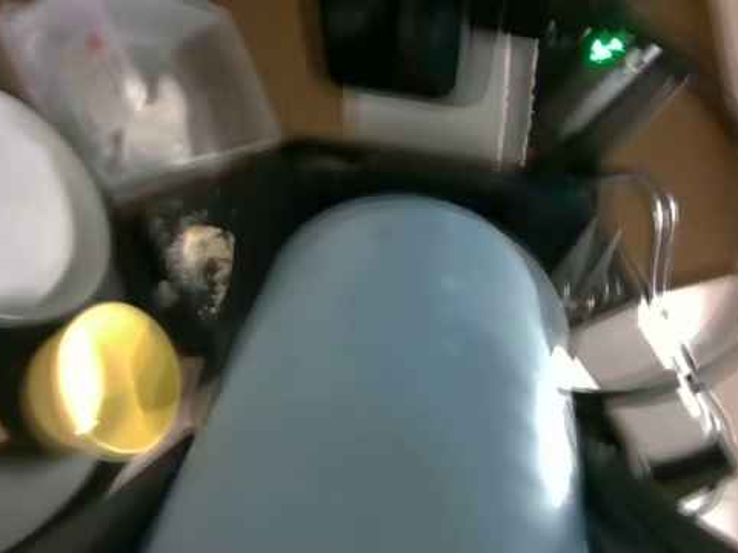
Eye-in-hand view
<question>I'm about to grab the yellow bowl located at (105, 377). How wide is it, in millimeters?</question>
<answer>116 millimeters.</answer>
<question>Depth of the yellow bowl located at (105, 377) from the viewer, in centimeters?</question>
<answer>42.9 centimeters.</answer>
